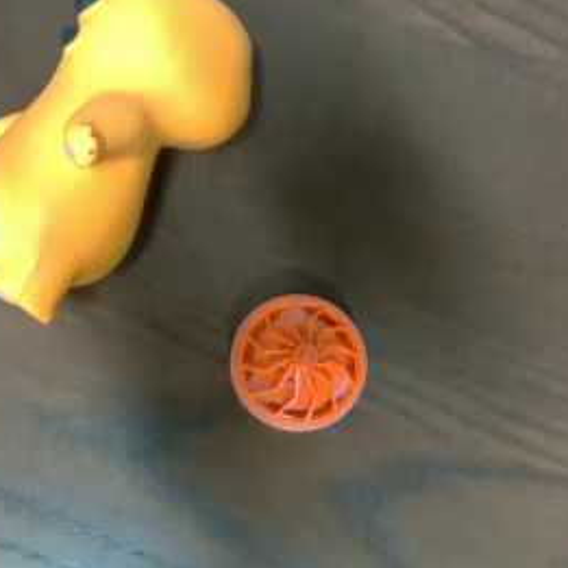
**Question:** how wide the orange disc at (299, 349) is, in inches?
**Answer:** 2.0

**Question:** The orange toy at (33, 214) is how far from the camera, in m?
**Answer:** 0.226

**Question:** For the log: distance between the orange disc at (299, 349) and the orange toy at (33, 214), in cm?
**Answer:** 10.3

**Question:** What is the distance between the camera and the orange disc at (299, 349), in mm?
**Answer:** 262

